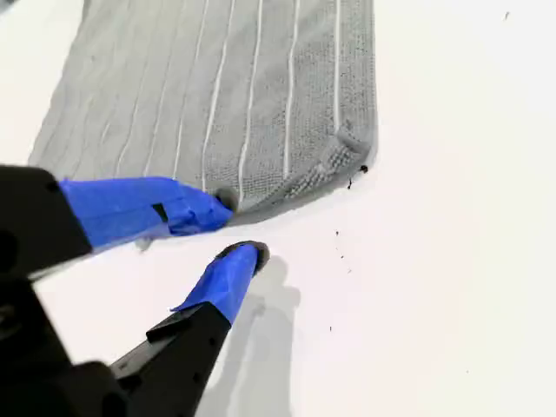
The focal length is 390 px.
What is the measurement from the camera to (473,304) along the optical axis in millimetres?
121

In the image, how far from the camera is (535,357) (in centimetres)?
10.9

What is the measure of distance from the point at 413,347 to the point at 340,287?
0.032 meters

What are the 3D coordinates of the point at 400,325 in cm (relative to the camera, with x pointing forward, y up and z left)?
(13.0, -3.9, -3.9)

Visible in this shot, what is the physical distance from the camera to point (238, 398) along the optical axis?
0.494ft

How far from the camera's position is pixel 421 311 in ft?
0.420

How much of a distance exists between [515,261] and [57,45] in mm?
447

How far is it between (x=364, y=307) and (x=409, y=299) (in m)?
0.016

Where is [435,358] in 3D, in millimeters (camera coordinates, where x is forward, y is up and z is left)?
(121, -46, -47)

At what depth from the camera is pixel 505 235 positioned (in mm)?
123

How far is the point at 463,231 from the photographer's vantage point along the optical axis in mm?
130

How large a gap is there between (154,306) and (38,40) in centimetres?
39.2

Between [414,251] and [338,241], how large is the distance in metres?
0.029

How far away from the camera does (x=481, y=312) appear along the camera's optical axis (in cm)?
11.9

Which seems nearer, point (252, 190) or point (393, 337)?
point (393, 337)

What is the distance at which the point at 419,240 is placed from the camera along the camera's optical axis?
0.137 metres

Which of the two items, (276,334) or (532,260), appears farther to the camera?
(276,334)

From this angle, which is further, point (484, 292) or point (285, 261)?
point (285, 261)

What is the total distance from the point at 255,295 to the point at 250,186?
50 mm

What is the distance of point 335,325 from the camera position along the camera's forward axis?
14.1 cm

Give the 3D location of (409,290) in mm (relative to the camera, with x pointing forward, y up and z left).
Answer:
(132, -28, -43)
